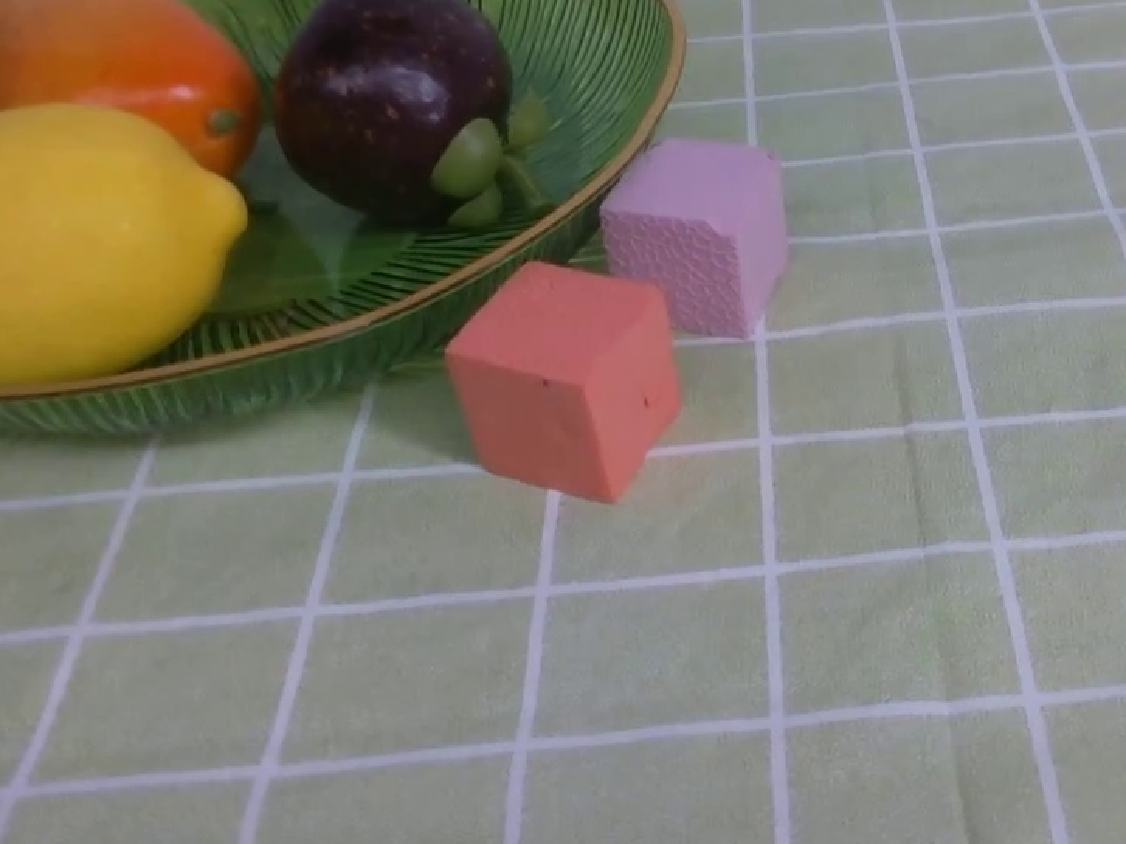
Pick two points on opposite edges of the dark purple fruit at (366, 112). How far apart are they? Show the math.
Physical span ≈ 6.3 cm
Edge pixels: (277, 133), (513, 78)
Span in pixels = sqrt((513 - 277)^2 + (133 - 78)^2) = 242 px
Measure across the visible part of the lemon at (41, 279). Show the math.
Physical span ≈ 6.3 cm
Edge pixels: (41, 106), (41, 383)
Span in pixels = 383 - 106 = 277 px
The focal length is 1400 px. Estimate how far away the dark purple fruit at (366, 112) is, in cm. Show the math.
Depth = focal length * physical span / span in pixels = 1400 * 6.3 / 242 = 36.4 cm
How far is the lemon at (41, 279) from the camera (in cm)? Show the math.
Depth = focal length * physical span / span in pixels = 1400 * 6.3 / 277 = 31.8 cm
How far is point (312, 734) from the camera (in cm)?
27.5
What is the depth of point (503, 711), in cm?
27.7
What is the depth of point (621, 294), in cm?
31.1
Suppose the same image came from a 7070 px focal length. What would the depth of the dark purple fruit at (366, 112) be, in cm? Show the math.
Depth = focal length * physical span / span in pixels = 7070 * 6.3 / 242 = 184.1 cm
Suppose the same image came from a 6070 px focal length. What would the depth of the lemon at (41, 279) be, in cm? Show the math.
Depth = focal length * physical span / span in pixels = 6070 * 6.3 / 277 = 138.1 cm
